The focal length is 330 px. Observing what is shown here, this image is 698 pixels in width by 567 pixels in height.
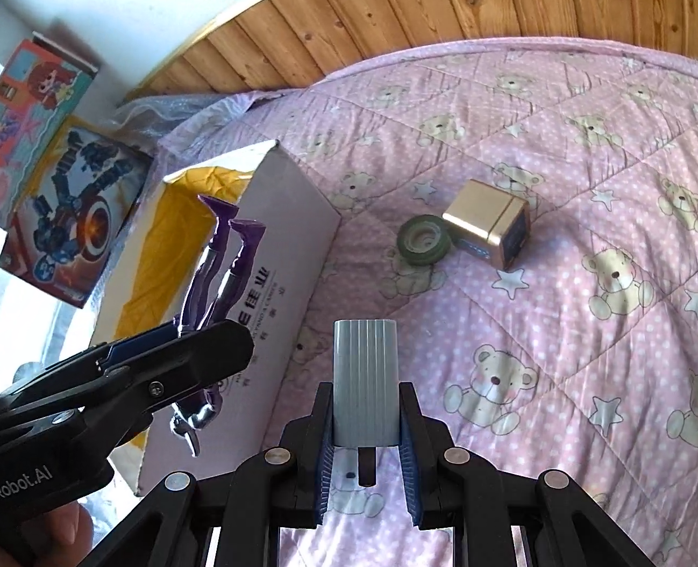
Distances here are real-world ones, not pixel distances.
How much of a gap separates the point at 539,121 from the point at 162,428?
444mm

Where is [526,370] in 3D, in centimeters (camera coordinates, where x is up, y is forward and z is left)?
(-5.9, 20.1, -12.3)

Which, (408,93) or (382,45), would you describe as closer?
(408,93)

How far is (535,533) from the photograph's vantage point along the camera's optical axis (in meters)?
0.051

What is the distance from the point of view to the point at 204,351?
101 millimetres

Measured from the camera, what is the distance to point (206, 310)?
12.4 centimetres

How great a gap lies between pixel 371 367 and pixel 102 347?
127mm

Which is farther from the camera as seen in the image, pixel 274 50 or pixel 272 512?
pixel 274 50

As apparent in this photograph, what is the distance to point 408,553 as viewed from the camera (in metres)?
0.176

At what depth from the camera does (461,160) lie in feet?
1.020

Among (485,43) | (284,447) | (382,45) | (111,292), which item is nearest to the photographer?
(284,447)

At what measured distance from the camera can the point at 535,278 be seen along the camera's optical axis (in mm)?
226

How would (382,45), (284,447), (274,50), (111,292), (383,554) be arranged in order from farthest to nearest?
(274,50)
(382,45)
(111,292)
(383,554)
(284,447)

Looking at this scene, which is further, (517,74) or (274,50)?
(274,50)

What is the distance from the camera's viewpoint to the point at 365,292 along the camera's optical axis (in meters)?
0.295

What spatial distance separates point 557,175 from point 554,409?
207 mm

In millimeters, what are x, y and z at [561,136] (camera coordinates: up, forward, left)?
(157, 267, -215)

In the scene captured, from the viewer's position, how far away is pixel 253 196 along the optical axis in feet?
0.800

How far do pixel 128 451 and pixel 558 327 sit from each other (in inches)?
14.66

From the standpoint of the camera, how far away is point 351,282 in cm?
30.7

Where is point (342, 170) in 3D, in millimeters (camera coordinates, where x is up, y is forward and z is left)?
(139, 389, 8)

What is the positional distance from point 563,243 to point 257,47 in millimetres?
620

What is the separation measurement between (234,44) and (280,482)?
71.5cm
